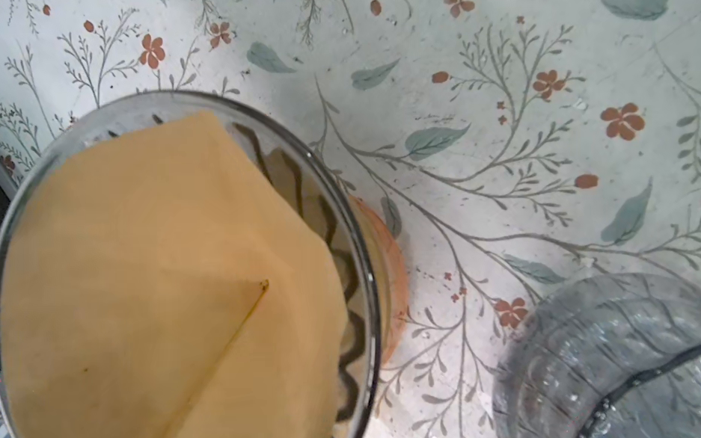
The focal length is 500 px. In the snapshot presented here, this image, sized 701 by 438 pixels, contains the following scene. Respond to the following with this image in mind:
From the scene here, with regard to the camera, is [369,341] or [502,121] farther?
[502,121]

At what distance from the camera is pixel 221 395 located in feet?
0.494

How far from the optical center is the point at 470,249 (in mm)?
257

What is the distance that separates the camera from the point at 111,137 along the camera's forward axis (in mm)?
129

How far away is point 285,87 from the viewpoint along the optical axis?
28.0 centimetres

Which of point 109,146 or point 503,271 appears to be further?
point 503,271

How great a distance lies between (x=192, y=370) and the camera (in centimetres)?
15.7

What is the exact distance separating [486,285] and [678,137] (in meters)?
0.103

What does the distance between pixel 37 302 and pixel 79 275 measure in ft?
0.042

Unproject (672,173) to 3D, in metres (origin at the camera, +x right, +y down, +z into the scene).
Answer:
(0.142, -0.019, 0.241)

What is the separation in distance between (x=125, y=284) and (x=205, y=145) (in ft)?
0.179

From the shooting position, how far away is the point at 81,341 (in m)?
0.137

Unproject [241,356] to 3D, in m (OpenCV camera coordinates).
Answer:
(-0.037, 0.043, 0.164)

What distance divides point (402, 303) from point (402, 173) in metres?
0.063

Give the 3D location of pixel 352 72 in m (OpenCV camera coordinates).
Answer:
(-0.001, -0.073, 0.272)

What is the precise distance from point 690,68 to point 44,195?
263mm

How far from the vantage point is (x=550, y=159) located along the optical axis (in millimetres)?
251

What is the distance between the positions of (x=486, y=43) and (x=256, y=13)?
0.126m

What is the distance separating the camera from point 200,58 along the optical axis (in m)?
0.291

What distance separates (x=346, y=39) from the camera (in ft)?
0.896

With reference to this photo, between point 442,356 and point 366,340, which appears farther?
point 442,356
